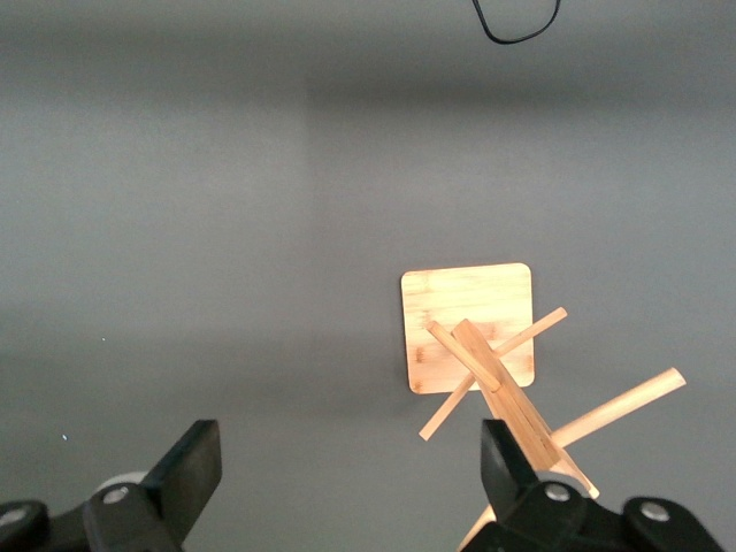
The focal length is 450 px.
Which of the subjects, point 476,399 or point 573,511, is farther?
point 476,399

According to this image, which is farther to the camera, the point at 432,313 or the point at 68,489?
the point at 68,489

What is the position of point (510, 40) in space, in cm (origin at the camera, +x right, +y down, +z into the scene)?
(16.6, -28.3, 52.8)

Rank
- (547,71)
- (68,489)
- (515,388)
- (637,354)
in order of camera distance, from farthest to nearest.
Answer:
(68,489) > (637,354) > (547,71) > (515,388)

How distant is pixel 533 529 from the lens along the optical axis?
0.298 ft

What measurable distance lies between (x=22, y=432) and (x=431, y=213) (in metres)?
0.641

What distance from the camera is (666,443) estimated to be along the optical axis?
58.4 centimetres

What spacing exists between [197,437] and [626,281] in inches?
22.35

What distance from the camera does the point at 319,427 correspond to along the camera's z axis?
600 mm

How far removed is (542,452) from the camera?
0.253 meters

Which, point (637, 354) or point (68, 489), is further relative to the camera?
point (68, 489)

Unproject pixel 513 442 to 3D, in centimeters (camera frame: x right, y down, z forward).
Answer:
(4.2, 4.9, 13.2)

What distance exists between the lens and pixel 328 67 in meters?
0.540

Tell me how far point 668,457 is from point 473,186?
0.444 m

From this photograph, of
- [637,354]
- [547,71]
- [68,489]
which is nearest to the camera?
[547,71]

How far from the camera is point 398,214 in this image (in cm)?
55.9

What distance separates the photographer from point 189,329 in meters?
0.590

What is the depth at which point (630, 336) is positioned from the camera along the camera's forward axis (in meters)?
0.568

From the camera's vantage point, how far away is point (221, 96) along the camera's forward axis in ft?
1.804

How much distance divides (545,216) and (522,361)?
18.5 centimetres

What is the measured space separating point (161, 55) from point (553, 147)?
0.497 metres

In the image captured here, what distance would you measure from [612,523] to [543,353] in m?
0.506

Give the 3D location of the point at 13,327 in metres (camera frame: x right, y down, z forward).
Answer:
(-0.487, 0.067, 0.599)
